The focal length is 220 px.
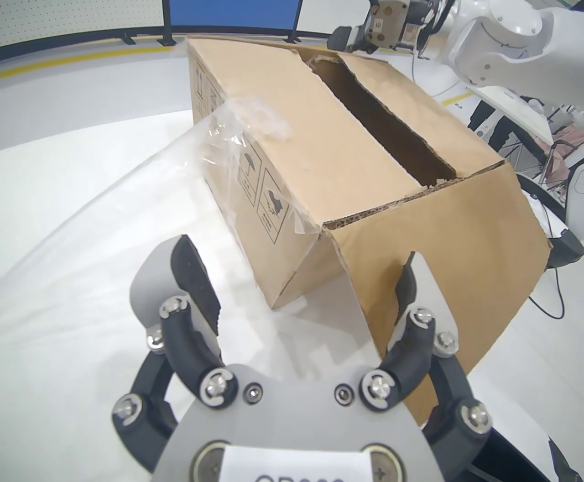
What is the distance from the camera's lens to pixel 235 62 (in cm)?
19.0

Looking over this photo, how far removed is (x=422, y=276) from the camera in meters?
0.099

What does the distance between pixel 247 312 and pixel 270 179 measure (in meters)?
0.156

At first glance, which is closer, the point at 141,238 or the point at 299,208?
the point at 299,208

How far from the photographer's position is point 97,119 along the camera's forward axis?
1.088 meters

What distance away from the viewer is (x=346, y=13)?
2.600 meters

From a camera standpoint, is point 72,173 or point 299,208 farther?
point 72,173

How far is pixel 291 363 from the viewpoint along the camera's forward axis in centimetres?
22.5

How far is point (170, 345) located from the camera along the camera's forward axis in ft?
0.230

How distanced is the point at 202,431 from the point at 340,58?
1.203 ft

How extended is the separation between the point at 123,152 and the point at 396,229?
37.0cm

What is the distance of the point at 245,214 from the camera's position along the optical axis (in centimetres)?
21.5

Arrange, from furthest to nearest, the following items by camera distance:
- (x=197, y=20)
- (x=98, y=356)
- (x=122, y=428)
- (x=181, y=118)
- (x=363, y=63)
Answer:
(x=197, y=20) → (x=181, y=118) → (x=363, y=63) → (x=98, y=356) → (x=122, y=428)

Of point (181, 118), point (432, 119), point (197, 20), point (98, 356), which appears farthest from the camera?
point (197, 20)

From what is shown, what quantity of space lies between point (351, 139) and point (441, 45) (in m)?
0.247

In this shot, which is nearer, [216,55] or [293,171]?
[293,171]

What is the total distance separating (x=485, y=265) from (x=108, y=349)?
12.87 inches

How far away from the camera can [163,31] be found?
1615mm

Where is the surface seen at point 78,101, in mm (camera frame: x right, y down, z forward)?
(-1227, -788, 1111)

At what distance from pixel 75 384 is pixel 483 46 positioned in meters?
0.560

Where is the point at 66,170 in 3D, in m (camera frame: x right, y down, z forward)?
(-0.296, -0.092, 0.259)

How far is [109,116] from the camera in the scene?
1122 millimetres

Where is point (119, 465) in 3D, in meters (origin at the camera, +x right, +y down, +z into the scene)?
(-0.139, 0.175, 0.149)
